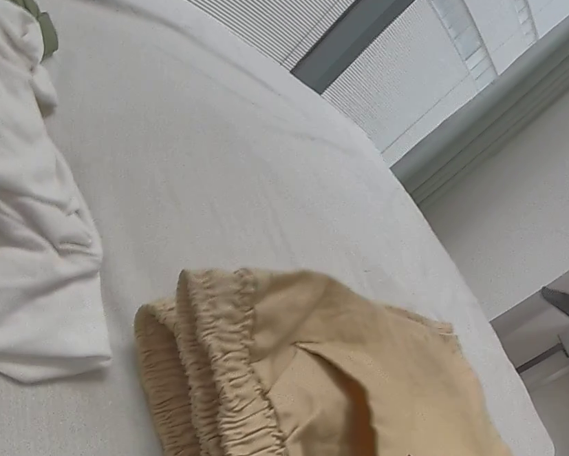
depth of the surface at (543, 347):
2015 millimeters
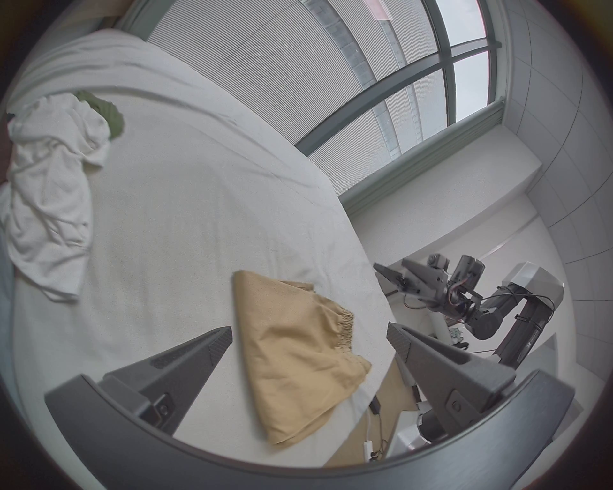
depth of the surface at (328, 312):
332 millimeters
